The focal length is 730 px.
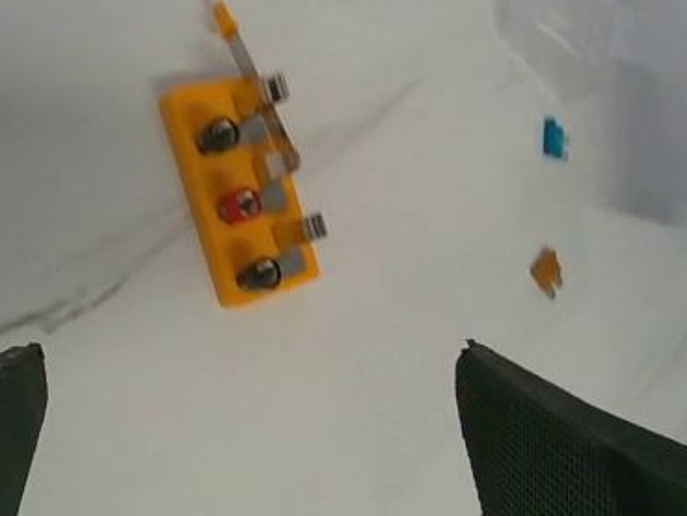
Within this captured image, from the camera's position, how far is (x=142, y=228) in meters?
0.232

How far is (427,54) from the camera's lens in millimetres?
335

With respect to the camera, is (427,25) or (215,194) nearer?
(215,194)

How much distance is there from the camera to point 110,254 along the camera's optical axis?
0.223 m

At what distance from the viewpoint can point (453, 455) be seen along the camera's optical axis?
31.2 cm

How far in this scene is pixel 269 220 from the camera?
0.831ft

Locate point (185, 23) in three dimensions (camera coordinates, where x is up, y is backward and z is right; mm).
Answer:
(83, -252, -56)

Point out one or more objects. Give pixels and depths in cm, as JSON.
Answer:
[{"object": "orange block", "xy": [248, 198], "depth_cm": 23.8}]

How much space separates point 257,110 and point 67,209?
0.244ft

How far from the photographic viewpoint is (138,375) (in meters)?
0.224

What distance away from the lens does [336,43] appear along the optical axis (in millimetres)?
299

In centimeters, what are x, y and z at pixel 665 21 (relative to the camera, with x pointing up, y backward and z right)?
(14.9, -48.7, 20.1)

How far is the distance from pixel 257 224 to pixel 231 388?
0.057 meters

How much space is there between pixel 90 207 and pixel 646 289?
326 millimetres

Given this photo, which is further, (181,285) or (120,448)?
(181,285)

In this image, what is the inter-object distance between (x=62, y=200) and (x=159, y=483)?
9.4 cm

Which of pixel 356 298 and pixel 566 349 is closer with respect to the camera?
pixel 356 298

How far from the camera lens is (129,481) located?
21.8cm
